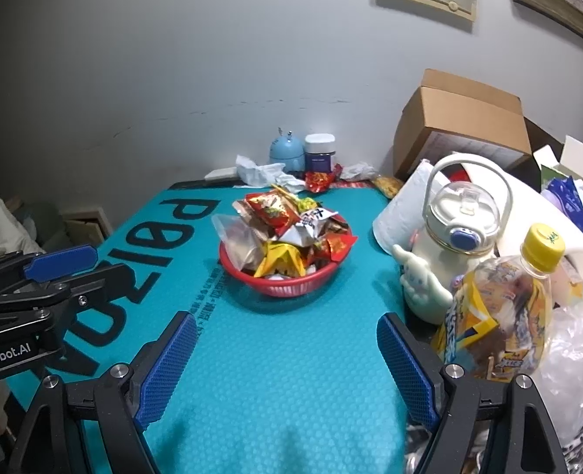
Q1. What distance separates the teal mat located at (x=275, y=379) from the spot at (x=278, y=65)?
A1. about 61.2 centimeters

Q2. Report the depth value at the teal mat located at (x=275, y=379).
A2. about 25.5 centimeters

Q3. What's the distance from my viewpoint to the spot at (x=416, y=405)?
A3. about 7.0 centimeters

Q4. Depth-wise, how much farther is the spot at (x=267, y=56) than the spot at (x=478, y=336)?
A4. about 38.7 centimeters

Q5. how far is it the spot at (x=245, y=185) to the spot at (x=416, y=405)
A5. about 61.5 centimeters

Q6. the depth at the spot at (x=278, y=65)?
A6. about 53.1 centimeters

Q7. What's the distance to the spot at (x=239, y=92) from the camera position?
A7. about 58.3 centimeters

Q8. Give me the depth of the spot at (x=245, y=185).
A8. about 63.8 centimeters

